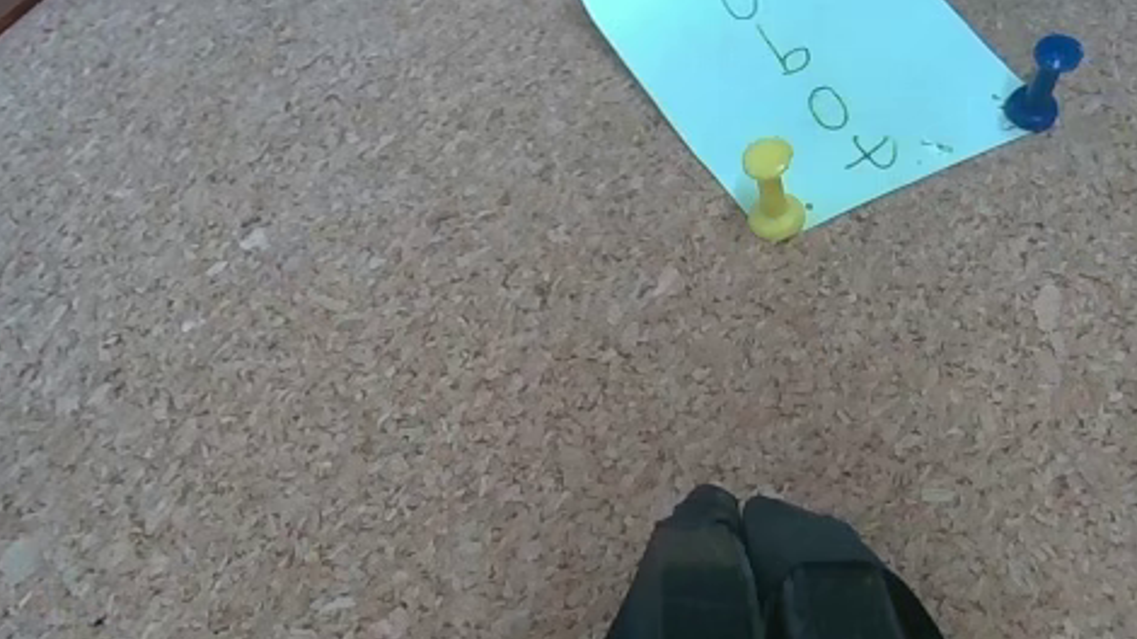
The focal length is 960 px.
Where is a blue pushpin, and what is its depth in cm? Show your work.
Position in the image: (1031, 107)
Edges: (1022, 128), (1067, 37)
Span in the image = √((1067 − 1022)² + (128 − 37)²) = 102 px
True span ≈ 1.4 cm
Distance from the camera = focal length × true span ÷ span in the image = 960 × 1.4 ÷ 102 = 13.2 cm
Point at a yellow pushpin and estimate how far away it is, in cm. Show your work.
Position in the image: (780, 214)
Edges: (769, 138), (778, 239)
Span in the image = √((778 − 769)² + (239 − 138)²) = 101 px
True span ≈ 1.4 cm
Distance from the camera = focal length × true span ÷ span in the image = 960 × 1.4 ÷ 101 = 13.3 cm
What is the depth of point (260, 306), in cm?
13.1
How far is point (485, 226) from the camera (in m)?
0.137
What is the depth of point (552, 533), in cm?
10.9
